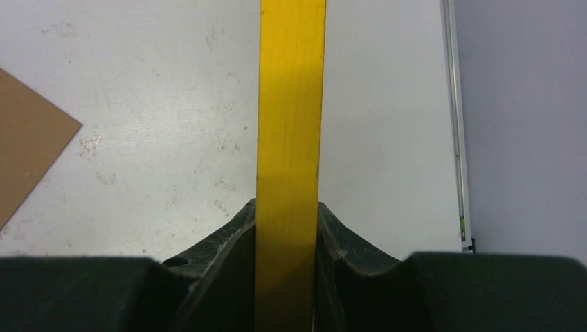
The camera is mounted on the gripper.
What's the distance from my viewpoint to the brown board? 372 mm
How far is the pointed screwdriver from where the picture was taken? I don't see any pointed screwdriver in this image.
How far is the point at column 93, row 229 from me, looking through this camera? 400 mm
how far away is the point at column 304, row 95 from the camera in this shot 93 mm
